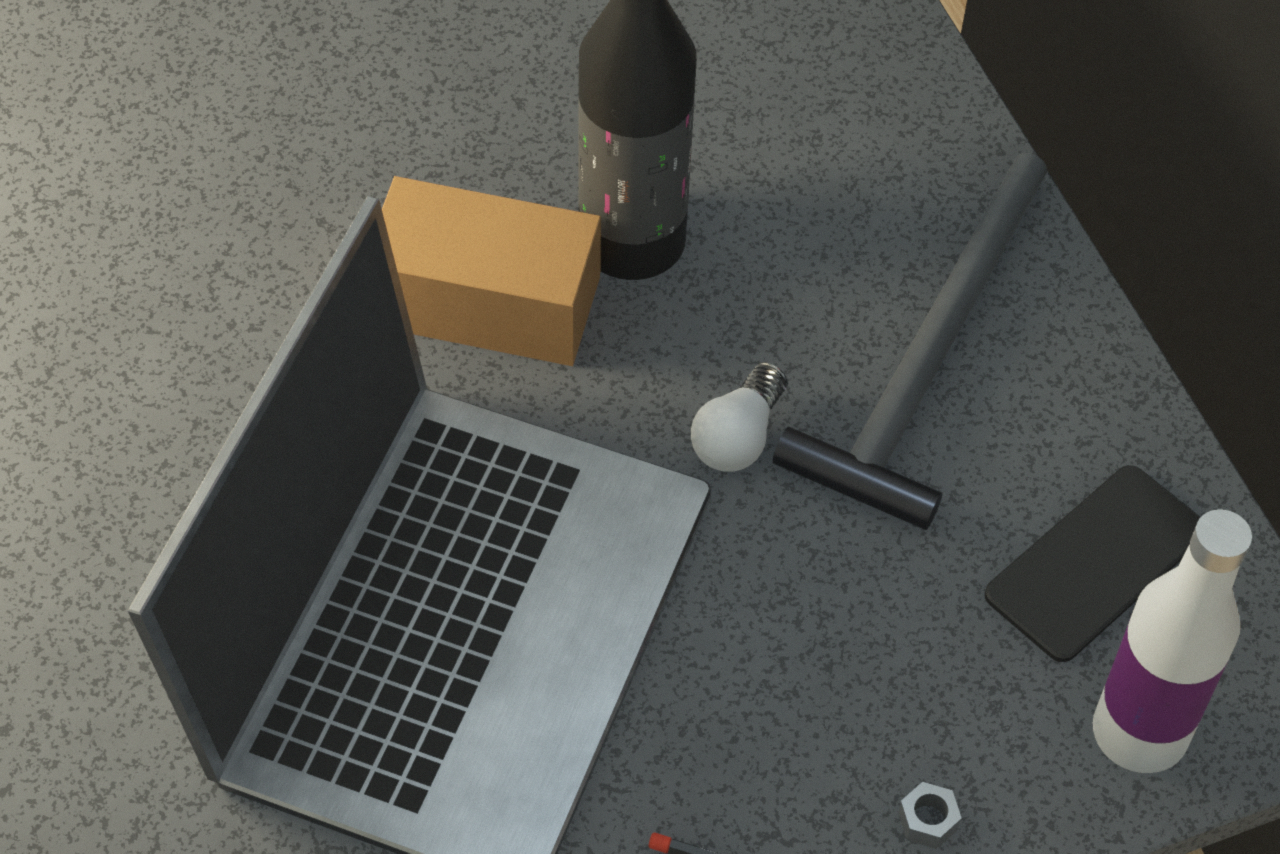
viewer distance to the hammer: 1.6 metres.
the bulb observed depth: 1.6 metres.
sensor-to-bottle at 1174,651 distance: 1.4 metres.
